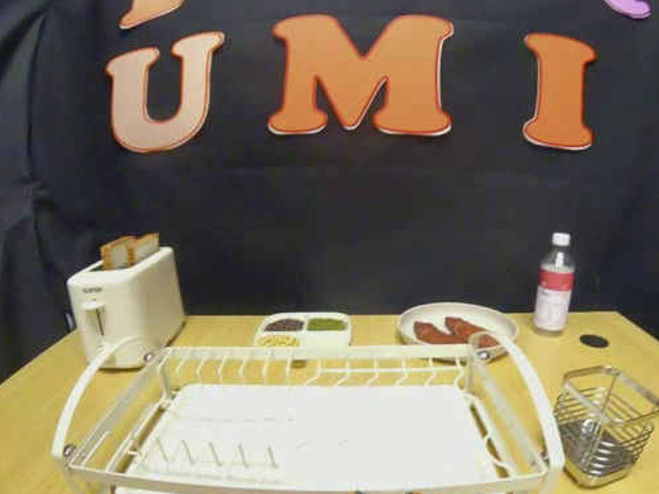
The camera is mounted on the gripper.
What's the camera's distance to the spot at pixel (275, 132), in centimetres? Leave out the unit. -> 80.6
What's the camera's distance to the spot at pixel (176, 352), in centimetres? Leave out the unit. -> 48.6
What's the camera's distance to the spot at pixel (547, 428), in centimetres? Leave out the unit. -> 25.7
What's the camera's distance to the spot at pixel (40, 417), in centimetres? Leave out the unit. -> 43.8
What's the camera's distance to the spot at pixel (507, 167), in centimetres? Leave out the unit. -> 77.2
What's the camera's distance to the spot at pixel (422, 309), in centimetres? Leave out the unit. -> 73.9
